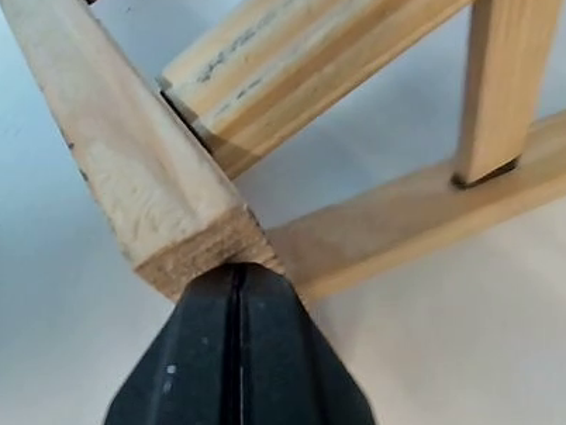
Operator: Could you estimate how far the surface at [131, 103] is from the camera? Answer in cm.
Robot: 11.4 centimetres.
Operator: From where this photo was taken, how far away is the surface at [144, 207]? Answer in cm.
Robot: 9.6 centimetres.
Operator: What depth does the camera see the surface at [49, 21] at? Answer in cm.
Robot: 15.0 centimetres.
Operator: what's the real distance the surface at [49, 21] to the surface at [155, 92]
Answer in cm.
Robot: 6.5 centimetres.
Operator: What is the depth value of the surface at [144, 110]? Answer in cm.
Robot: 11.1 centimetres.
Operator: Is the surface at [213, 286] nearer to the camera than the surface at [155, 92], or the other way round?
Robot: The surface at [213, 286].
Operator: What is the distance between the camera and the surface at [268, 251]? Answer in cm.
Robot: 10.3 centimetres.
Operator: Based on this photo, what's the distance between the surface at [213, 286] and the surface at [131, 103]? Answer in cm.
Robot: 5.9 centimetres.
